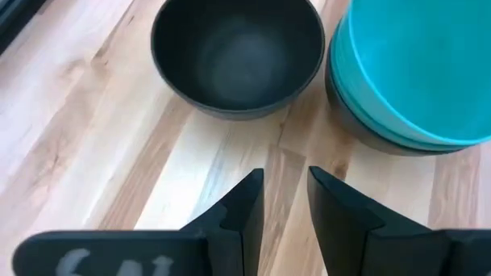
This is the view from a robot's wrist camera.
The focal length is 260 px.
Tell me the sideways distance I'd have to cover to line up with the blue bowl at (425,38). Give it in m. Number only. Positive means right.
+0.153
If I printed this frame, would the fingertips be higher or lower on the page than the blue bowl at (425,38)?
lower
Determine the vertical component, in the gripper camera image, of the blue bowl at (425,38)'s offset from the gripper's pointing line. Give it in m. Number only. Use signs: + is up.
+0.057
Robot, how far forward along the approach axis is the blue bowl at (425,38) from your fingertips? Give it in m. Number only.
0.178
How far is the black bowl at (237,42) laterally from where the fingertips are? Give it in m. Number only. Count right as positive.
-0.037
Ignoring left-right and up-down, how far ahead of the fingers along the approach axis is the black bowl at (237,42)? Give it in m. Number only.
0.213
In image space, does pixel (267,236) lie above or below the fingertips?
below
